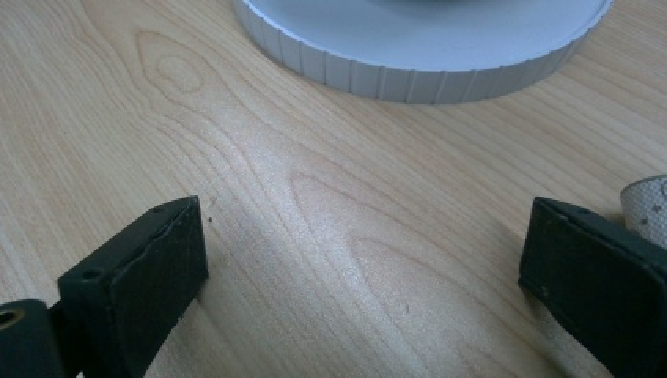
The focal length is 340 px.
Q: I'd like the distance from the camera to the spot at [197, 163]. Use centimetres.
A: 11.3 cm.
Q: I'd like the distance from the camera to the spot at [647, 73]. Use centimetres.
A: 13.1 cm.
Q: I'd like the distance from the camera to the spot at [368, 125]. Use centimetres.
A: 12.0 cm.
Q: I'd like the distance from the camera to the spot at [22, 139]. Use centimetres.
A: 11.8 cm.
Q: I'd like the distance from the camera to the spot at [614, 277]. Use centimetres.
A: 6.1 cm.
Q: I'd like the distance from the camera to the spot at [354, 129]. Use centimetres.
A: 11.9 cm.
